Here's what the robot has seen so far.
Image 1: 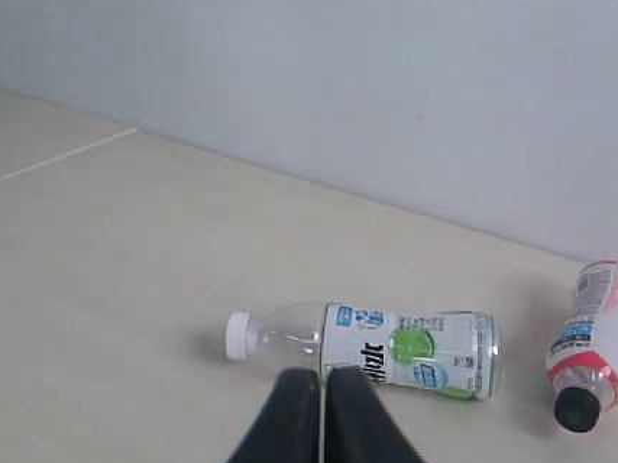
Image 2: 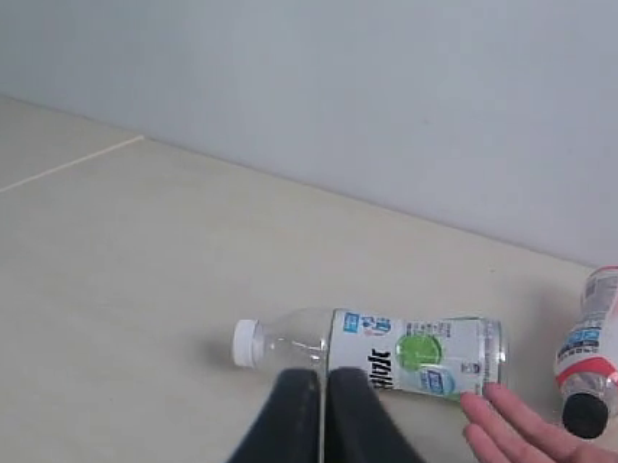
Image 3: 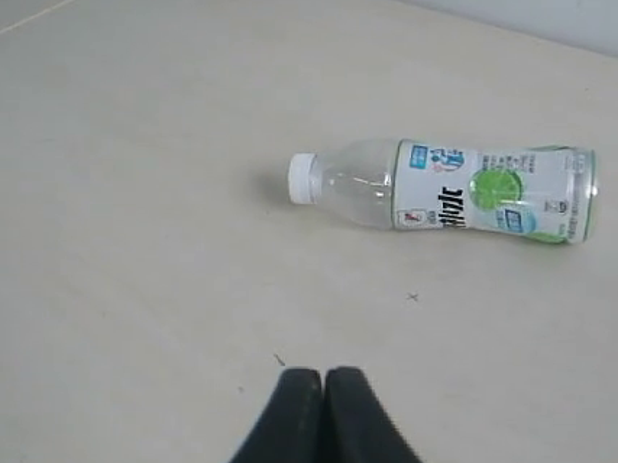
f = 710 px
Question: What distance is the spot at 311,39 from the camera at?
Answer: 81.5 cm

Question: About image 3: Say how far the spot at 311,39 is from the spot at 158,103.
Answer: 19.5 cm

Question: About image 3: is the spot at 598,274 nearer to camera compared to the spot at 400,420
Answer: nope

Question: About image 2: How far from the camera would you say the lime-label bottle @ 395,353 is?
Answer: 57.5 cm

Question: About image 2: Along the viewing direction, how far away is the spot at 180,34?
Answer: 101.6 cm

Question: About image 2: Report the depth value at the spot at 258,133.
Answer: 101.1 cm

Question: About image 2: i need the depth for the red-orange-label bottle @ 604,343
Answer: 55.7 cm

